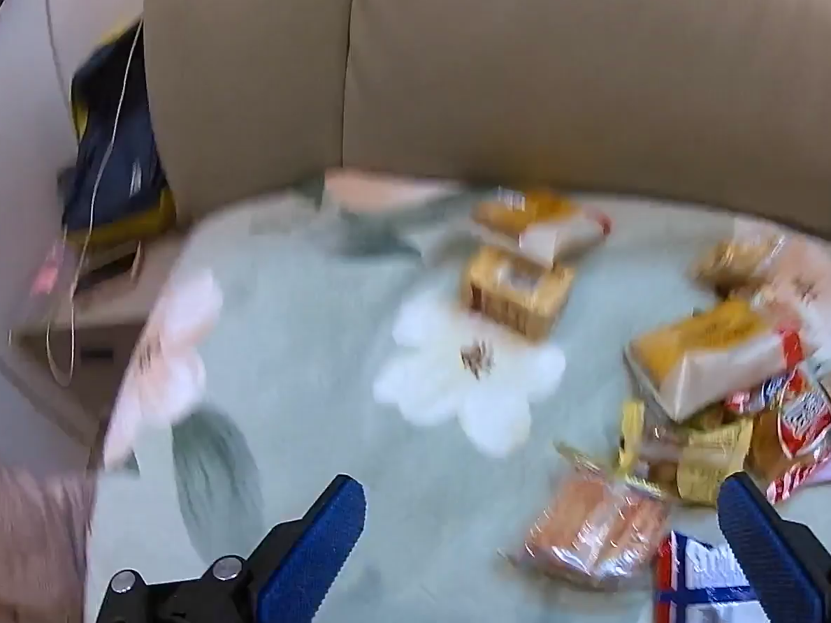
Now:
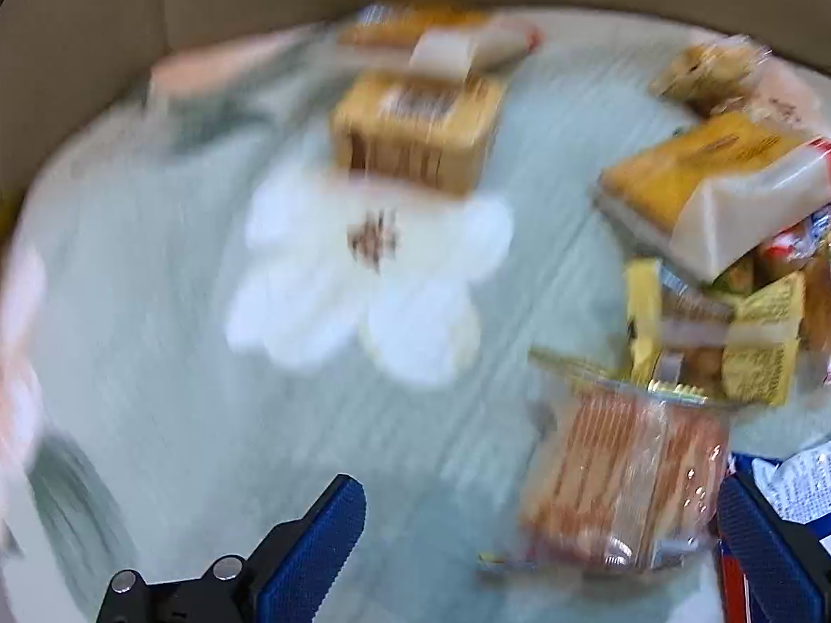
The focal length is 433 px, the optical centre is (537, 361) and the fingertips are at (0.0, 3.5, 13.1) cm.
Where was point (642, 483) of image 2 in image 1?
[601, 529]
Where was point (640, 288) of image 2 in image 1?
[630, 418]
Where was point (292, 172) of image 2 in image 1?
[430, 300]
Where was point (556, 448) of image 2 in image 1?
[556, 499]
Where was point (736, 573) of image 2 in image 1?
[667, 620]
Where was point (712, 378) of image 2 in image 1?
[670, 483]
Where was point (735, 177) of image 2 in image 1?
[707, 352]
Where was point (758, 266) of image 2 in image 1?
[726, 414]
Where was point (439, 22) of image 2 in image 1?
[541, 214]
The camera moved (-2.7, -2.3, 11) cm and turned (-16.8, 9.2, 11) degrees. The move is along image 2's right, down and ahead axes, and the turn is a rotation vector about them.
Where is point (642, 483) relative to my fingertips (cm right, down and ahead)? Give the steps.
Same point in image 1: (601, 529)
Lens distortion: too large to triangulate
Depth by eye ≈ 14.5 cm
Right of the camera ≈ 3.7 cm
Down from the camera ≈ 4.3 cm
Offset = (right, down, depth) - fingertips = (3.7, 4.3, 14.5) - (0.0, 3.5, 13.1) = (3.7, 0.8, 1.4) cm
Between the fingers? maybe
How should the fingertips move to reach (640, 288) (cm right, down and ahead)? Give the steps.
Same point in image 1: (630, 418)
Lens distortion: small
Without the rotation = (630, 418) rotated by (16.8, -9.2, -11) degrees = (556, 279)
Disparity in x = 556 - 640 = -84 px
Pixels from centre = 556 - 537 = 19 px
Depth = (focal length * move right - pixels from centre * move ahead) / disparity = (433 * (-2.7) - 19 * 11) / (-84) = (-1169.1 - 209) / (-84) = -1378.1 / (-84) = 16.4 cm
Right of the camera ≈ 4.0 cm
Down from the camera ≈ -2.9 cm
Offset = (right, down, depth) - fingertips = (4.0, -2.9, 16.4) - (0.0, 3.5, 13.1) = (4.0, -6.4, 3.3) cm
Between the fingers? no
